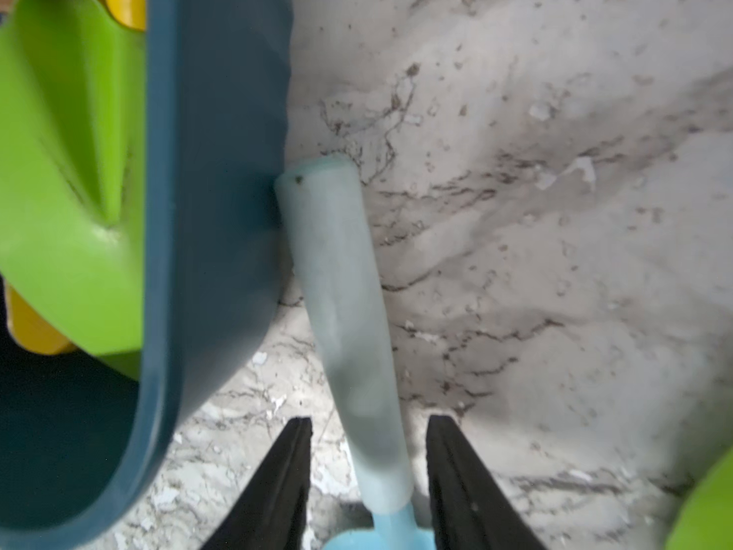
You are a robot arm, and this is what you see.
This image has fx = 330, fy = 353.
- the lime-green plastic shovel at pixel (39,152) position wrt fingertips (cm): left 7.8; up 7.2; forward 1.8
